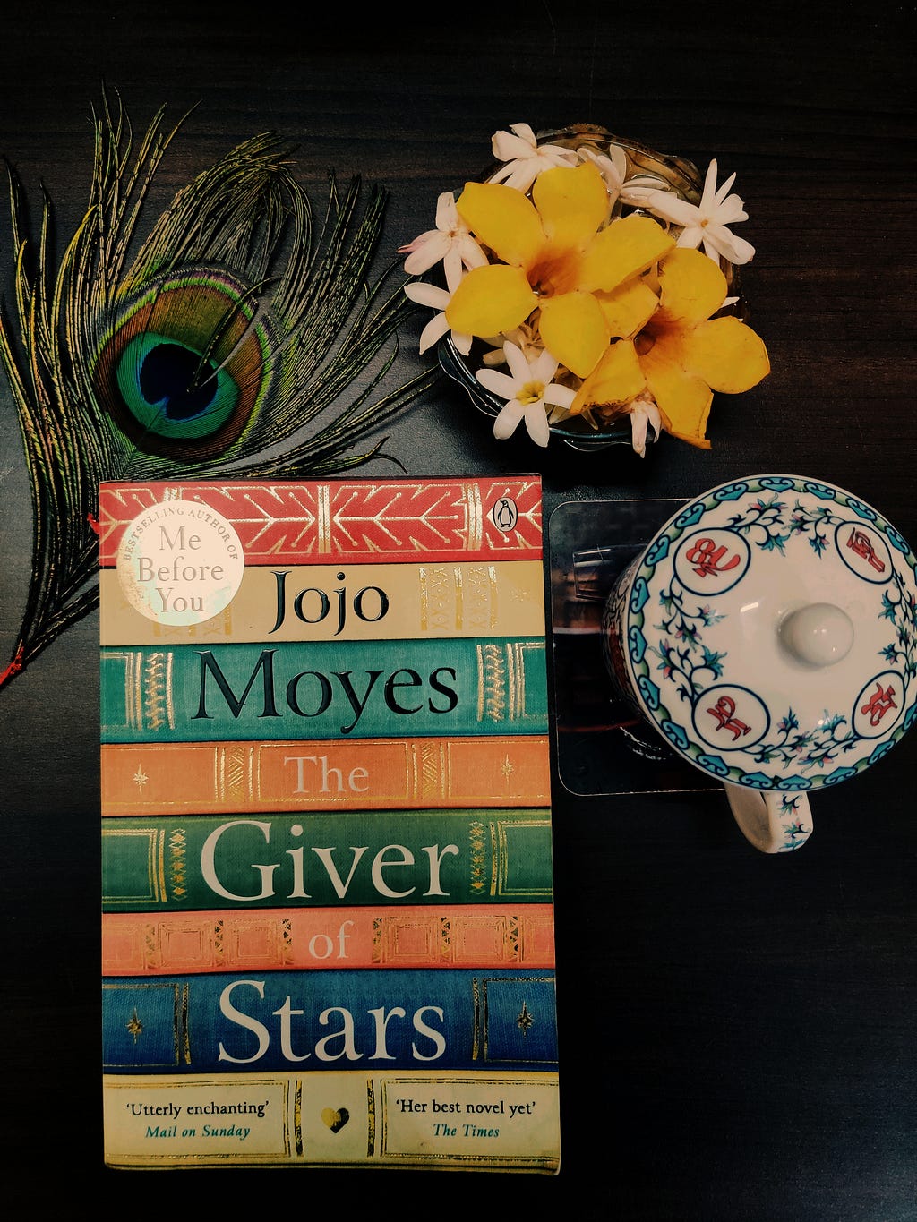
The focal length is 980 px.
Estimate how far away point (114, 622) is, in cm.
29.3
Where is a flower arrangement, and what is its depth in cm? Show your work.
Position in the image: (589, 288)
Endpoints: (439, 211), (766, 373)
Size in the image = sqrt((766 - 439)**2 + (373 - 211)**2) = 365 px
Physical size ~ 9.5 cm
Distance = focal length * physical size / size in the image = 980 * 9.5 / 365 = 25.5 cm
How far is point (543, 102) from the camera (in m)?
0.294
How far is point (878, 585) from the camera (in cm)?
23.9
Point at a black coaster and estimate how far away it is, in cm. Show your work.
Position in the image: (579, 656)
Endpoints: (587, 502), (614, 793)
Size in the image = sqrt((614 - 587)**2 + (793 - 502)**2) = 292 px
Physical size ~ 8.9 cm
Distance = focal length * physical size / size in the image = 980 * 8.9 / 292 = 29.9 cm
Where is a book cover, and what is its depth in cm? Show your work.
Position in the image: (324, 827)
Endpoints: (320, 485), (334, 1165)
Size in the image = sqrt((334 - 320)**2 + (1165 - 485)**2) = 680 px
Physical size ~ 20.4 cm
Distance = focal length * physical size / size in the image = 980 * 20.4 / 680 = 29.4 cm
